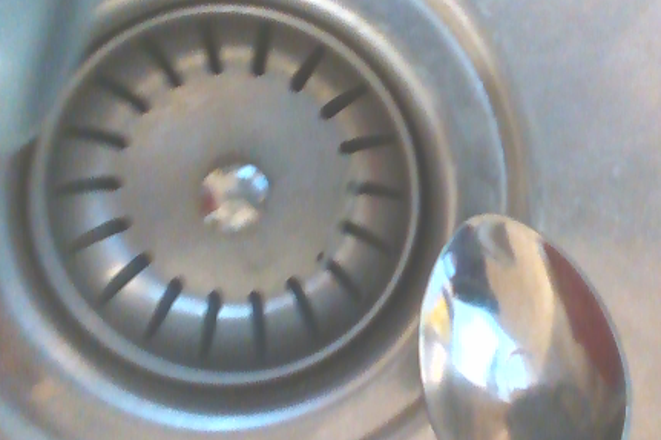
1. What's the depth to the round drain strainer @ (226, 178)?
Approx. 19.7 centimetres
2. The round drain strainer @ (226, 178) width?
Approx. 7.6 centimetres
